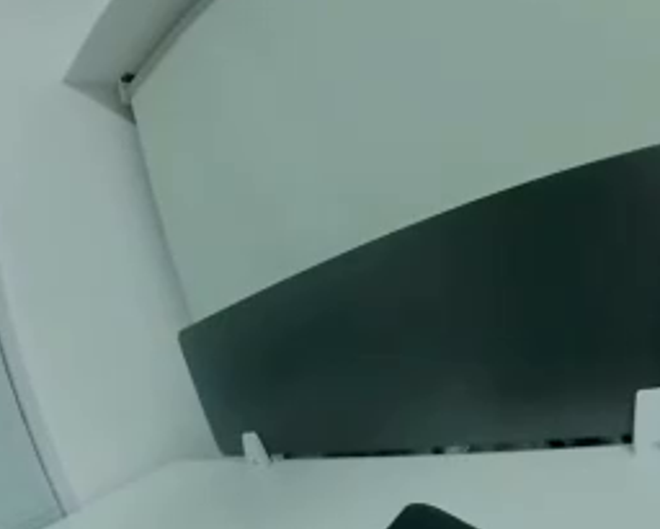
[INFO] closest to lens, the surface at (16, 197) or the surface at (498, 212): The surface at (498, 212).
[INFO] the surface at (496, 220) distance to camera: 14 inches.
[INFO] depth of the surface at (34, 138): 33 inches.
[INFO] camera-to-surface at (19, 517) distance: 20 inches.
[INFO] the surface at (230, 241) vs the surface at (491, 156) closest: The surface at (491, 156).
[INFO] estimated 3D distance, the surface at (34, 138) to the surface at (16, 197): 7 inches.
